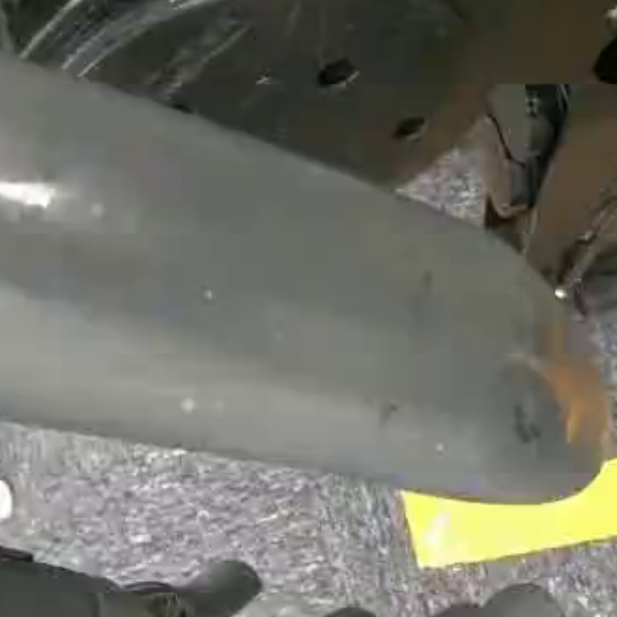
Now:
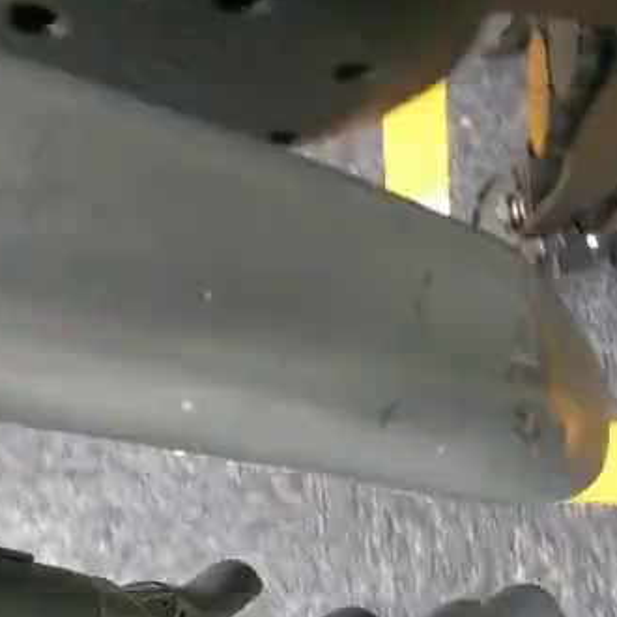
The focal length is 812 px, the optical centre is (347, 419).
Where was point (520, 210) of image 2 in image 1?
hidden
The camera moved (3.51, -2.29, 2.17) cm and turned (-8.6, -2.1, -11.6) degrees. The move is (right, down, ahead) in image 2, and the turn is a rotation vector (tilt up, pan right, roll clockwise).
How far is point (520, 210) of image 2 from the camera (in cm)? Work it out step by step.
Same point in image 1: hidden, so can't triangulate
Depth by eye ≈ 56.6 cm
